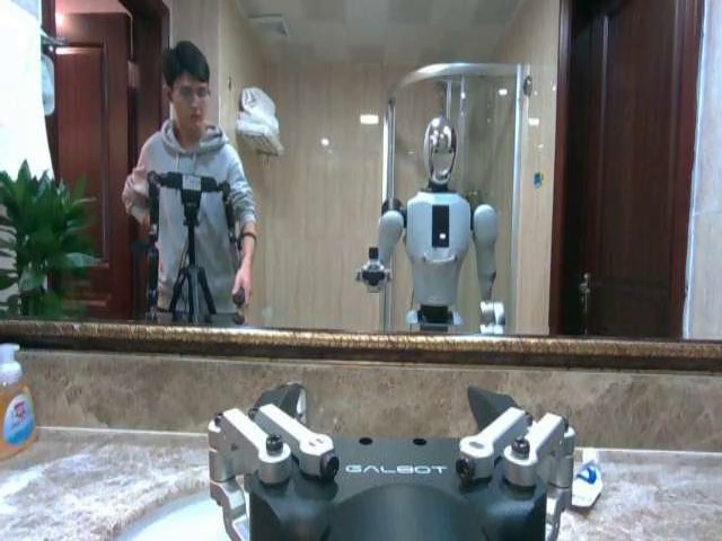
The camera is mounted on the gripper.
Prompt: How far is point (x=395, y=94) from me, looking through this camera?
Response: 142.7 cm

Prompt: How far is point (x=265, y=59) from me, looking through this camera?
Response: 143.9 cm

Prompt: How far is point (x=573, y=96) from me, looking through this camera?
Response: 105.3 cm

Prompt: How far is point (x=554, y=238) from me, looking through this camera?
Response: 107.8 cm

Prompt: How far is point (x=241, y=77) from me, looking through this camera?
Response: 123.9 cm

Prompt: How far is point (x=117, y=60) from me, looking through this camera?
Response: 101.7 cm

